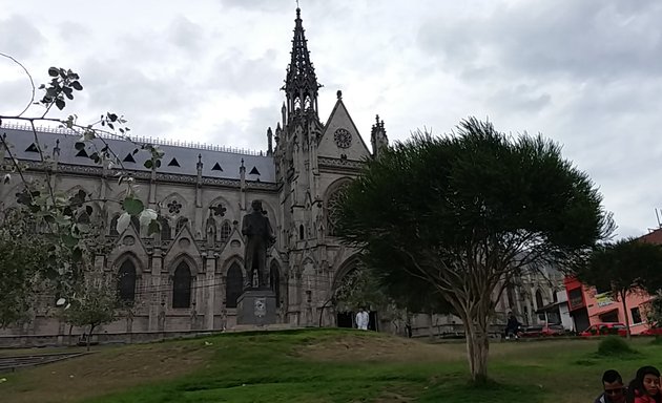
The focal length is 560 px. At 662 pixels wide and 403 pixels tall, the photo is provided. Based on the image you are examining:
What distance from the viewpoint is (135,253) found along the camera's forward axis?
1818 inches

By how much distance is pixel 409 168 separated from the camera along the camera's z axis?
58.6ft

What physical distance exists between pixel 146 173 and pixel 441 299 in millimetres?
38594

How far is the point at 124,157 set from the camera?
55250 mm

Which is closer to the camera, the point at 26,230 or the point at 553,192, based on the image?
the point at 553,192

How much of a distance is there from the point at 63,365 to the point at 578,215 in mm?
19055

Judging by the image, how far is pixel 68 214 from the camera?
4.24m

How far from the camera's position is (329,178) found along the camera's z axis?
49219 millimetres

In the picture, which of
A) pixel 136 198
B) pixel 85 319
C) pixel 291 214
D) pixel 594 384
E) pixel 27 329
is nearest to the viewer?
pixel 136 198

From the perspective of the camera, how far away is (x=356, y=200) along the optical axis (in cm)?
1814

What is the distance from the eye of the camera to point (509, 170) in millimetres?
15984

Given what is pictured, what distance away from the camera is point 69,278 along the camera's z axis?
4.74 meters

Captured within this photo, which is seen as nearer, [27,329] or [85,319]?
[85,319]

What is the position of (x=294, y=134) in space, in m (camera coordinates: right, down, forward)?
(-3.30, -6.07, 50.69)

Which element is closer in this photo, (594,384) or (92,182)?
(594,384)

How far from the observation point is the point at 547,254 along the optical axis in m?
17.9

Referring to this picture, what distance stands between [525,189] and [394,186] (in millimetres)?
3916

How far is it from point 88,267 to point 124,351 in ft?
46.0

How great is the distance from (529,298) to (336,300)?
36.3 meters

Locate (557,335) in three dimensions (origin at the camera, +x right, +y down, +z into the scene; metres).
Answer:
(13.39, 7.92, 32.94)

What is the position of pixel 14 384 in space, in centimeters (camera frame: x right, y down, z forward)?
(-1045, 605, 1838)

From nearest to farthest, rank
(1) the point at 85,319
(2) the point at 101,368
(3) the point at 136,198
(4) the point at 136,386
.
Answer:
(3) the point at 136,198 → (4) the point at 136,386 → (2) the point at 101,368 → (1) the point at 85,319

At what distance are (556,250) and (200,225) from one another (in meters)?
40.9
